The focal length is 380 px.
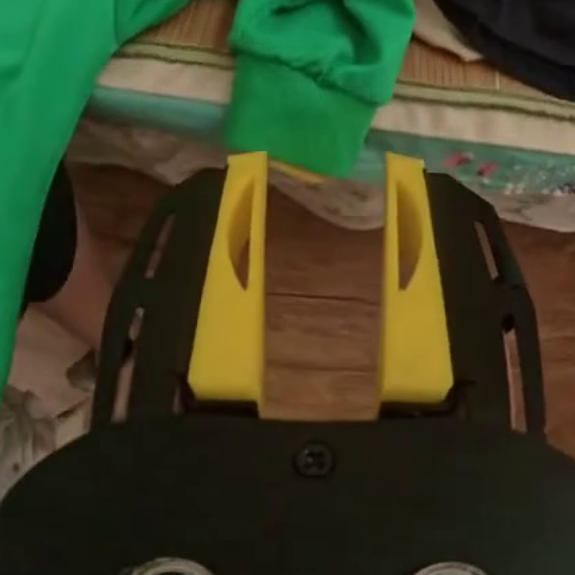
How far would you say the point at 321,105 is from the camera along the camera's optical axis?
195mm

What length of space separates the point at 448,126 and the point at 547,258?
0.691 meters

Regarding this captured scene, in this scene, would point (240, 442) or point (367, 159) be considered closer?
point (240, 442)

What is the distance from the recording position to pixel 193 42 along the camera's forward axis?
205mm

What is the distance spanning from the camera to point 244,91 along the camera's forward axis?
0.196m

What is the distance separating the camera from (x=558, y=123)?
219 mm

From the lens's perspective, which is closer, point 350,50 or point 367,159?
point 350,50

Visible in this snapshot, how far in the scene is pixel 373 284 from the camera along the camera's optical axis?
0.723m

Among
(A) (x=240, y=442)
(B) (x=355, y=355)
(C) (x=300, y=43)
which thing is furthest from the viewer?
(B) (x=355, y=355)

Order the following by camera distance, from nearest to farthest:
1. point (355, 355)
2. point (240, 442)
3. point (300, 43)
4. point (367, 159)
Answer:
point (240, 442), point (300, 43), point (367, 159), point (355, 355)

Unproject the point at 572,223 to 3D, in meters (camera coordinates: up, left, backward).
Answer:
(0.059, -0.380, -0.419)

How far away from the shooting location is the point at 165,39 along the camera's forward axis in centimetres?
20.4

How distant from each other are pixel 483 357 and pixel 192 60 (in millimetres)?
230

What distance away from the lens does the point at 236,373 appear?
70mm

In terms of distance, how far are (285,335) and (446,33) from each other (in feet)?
1.968

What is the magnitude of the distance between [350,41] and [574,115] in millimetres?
186

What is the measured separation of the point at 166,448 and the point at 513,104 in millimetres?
280

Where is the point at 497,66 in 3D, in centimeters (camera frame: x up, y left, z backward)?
(14.7, -15.2, -21.1)

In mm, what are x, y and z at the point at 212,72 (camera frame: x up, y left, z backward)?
(131, 50, -208)

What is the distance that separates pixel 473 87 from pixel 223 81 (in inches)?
6.76

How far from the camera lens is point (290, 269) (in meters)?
0.723

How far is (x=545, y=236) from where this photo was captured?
731mm
